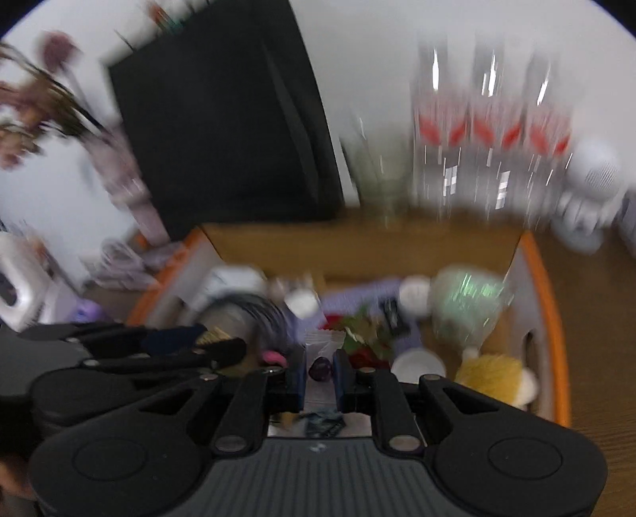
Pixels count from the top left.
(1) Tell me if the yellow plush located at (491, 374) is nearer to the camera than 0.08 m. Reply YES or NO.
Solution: NO.
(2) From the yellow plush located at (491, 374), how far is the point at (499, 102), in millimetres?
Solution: Roughly 260 mm.
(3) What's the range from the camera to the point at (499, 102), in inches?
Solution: Roughly 8.4 in.
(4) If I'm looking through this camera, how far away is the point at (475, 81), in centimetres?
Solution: Roughly 22.1 cm.
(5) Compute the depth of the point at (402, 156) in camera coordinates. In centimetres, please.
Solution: Roughly 32.5 cm.
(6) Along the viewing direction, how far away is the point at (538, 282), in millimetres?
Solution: Roughly 169 mm.
